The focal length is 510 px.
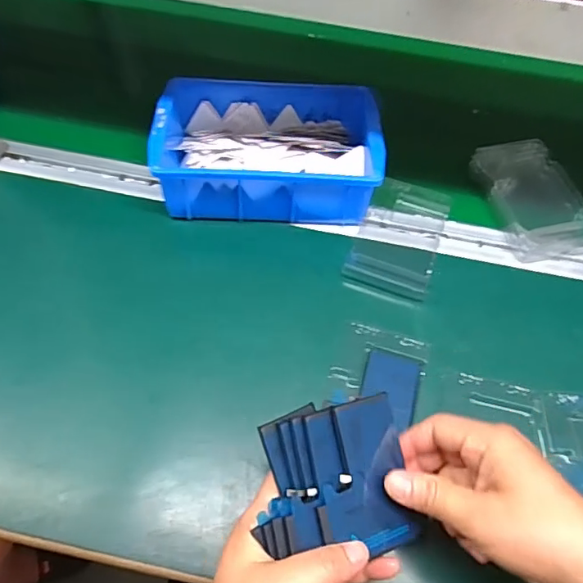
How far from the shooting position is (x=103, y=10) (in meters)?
0.695

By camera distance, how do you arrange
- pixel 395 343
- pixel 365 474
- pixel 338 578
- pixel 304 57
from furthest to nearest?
pixel 304 57 > pixel 395 343 > pixel 365 474 > pixel 338 578

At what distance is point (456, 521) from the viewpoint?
275 millimetres

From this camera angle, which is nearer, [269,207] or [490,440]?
[490,440]

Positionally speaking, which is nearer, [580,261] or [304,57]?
[580,261]

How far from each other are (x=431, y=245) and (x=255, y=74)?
465mm

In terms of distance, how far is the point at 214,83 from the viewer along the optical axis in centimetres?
49.4

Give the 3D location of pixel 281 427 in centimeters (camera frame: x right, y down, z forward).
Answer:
(-0.6, 8.2, 30.6)

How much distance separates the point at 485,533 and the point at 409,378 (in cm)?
14.4

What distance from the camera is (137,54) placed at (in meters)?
0.747

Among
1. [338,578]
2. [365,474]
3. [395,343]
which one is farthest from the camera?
[395,343]

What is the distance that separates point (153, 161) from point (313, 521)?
0.302 metres

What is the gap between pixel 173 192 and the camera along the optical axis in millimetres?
443

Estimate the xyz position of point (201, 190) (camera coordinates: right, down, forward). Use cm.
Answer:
(-7.8, -8.8, 44.0)

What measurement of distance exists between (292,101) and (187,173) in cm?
14.8

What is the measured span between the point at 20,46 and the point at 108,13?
0.126 m

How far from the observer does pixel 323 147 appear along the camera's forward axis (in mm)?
479

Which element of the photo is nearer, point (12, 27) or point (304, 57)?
point (12, 27)

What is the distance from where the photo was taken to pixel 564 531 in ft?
0.831

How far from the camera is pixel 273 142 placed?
0.482 metres

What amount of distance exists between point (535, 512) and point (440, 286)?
0.215 metres

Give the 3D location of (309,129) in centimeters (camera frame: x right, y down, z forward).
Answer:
(1.8, -16.0, 50.2)

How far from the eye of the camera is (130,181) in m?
0.506
